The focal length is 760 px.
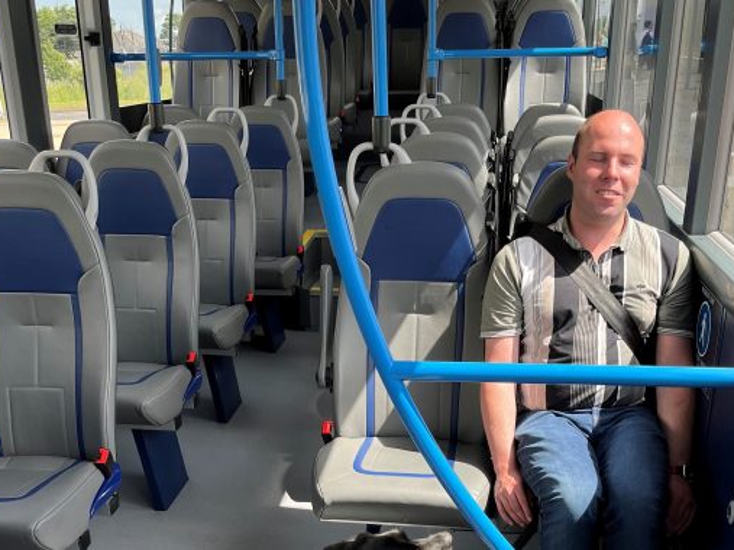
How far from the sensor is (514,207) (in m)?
2.92

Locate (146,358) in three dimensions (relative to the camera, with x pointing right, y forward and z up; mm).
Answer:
(-782, 2679, -296)

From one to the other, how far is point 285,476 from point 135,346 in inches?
27.9

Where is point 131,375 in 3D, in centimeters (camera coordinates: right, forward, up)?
(-79, 253, -34)

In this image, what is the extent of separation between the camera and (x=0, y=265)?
202 cm

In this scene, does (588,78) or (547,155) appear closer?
(547,155)

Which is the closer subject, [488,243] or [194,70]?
[488,243]

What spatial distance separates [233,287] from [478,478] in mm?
1622

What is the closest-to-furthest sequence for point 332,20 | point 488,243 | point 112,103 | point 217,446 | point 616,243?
point 616,243
point 488,243
point 217,446
point 112,103
point 332,20

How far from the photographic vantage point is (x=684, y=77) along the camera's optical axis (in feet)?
9.92

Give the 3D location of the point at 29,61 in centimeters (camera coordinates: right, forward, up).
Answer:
(-198, 442, 125)

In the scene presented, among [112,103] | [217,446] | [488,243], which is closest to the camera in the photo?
[488,243]

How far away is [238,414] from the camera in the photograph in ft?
10.4

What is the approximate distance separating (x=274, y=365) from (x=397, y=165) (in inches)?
72.8

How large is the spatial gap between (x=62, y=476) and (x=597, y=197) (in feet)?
4.88

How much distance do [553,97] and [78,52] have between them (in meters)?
3.35

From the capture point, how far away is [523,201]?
9.01ft

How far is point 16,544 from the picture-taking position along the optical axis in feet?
5.64

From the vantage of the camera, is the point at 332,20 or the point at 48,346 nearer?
the point at 48,346

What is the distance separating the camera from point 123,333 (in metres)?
2.70

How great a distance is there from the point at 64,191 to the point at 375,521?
3.77ft

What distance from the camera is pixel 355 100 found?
7726 mm

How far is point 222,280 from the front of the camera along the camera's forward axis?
3202mm
